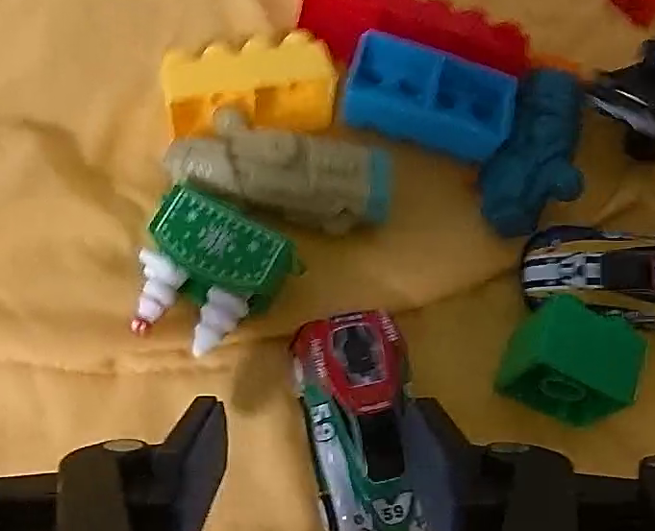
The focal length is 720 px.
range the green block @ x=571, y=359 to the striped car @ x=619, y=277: 3.8 centimeters
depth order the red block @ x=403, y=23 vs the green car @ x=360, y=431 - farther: the red block
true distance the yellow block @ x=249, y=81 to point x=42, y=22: 7.9 centimeters
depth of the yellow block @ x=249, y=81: 19.8 centimeters
